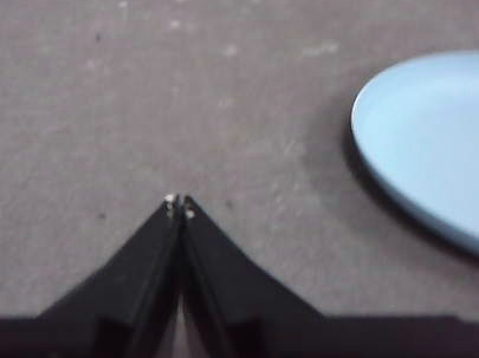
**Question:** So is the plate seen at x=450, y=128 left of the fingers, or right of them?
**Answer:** right

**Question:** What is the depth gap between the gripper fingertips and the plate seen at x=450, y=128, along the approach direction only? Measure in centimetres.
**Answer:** 20.9

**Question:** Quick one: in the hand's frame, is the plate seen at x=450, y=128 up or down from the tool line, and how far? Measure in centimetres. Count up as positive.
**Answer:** -6.5

